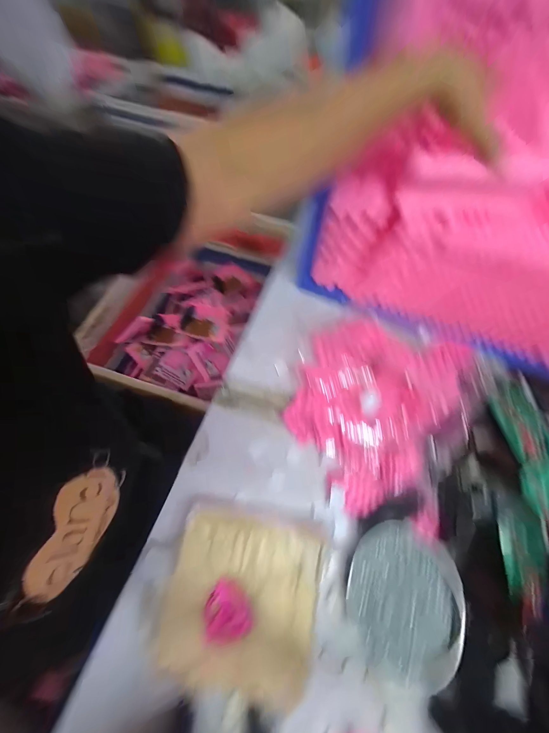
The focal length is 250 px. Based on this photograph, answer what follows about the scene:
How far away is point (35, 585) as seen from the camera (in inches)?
7.79

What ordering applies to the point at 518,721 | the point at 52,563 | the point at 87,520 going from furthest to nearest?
the point at 518,721
the point at 87,520
the point at 52,563

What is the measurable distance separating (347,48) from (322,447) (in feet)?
1.60

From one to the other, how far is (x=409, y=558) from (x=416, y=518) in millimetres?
49

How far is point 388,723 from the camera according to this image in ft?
0.88

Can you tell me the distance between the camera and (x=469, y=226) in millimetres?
340

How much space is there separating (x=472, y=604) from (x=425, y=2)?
2.548ft

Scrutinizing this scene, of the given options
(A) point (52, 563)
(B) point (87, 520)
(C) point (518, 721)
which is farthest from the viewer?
(C) point (518, 721)

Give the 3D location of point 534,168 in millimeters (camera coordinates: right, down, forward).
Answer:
(318, -243, 308)

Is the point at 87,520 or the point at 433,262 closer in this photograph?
the point at 87,520

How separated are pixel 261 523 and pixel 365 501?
14.4 centimetres

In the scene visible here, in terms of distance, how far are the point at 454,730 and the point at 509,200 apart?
1.990ft

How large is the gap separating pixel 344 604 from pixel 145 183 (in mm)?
528

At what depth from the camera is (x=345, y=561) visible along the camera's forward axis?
0.32 meters

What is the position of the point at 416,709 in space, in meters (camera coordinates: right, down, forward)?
(0.153, 0.369, 0.271)

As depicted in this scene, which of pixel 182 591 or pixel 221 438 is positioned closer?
pixel 182 591

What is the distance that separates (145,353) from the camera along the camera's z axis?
89.8 cm

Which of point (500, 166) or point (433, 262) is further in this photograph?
point (433, 262)

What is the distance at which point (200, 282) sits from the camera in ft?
3.56

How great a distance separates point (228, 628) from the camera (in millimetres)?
284

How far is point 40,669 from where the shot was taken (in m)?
0.62

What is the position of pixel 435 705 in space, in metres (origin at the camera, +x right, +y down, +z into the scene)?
(0.174, 0.368, 0.273)

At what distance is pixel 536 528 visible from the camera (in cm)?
31.7
